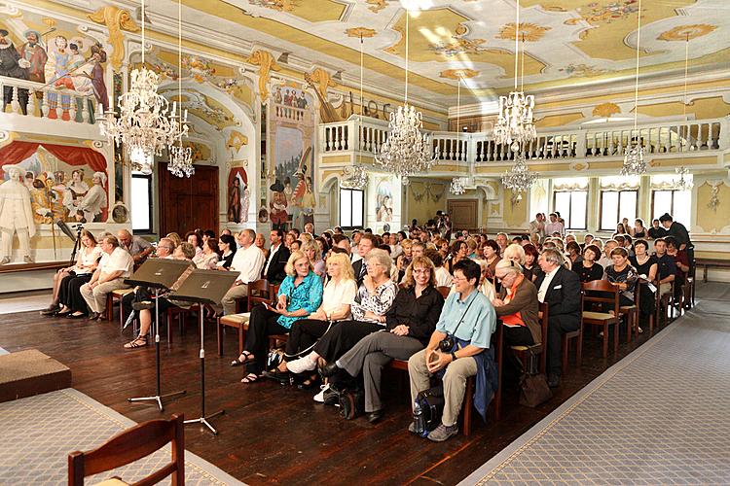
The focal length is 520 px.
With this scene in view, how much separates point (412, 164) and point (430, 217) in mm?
9467

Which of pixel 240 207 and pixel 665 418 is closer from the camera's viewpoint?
pixel 665 418

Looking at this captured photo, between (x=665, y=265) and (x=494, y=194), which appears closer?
(x=665, y=265)

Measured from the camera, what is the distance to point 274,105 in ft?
41.4

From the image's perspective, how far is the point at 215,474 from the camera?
3.12 metres

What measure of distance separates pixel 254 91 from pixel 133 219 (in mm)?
4374

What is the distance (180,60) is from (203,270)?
8.05m

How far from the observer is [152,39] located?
10.2 meters

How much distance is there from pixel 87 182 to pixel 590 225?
13798mm

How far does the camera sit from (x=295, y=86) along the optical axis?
43.0ft

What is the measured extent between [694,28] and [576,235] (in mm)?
6908

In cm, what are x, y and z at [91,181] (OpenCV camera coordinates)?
(-493, -112, 941)

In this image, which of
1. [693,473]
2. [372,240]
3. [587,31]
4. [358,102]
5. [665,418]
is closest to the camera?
[693,473]

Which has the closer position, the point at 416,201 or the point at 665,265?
the point at 665,265

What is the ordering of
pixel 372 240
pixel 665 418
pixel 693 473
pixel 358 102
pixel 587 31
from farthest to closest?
pixel 358 102 → pixel 587 31 → pixel 372 240 → pixel 665 418 → pixel 693 473

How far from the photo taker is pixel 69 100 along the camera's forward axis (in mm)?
9094

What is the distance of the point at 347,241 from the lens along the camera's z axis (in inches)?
323

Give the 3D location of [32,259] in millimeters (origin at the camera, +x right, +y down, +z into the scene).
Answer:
(-5675, 274, 8906)

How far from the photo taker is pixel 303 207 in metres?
13.5

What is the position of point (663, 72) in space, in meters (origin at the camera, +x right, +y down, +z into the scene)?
(8.17, -4.68, 14.29)

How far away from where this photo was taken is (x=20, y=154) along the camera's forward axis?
8.61 meters

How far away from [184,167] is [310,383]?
6.94 m

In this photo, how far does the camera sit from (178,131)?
755cm
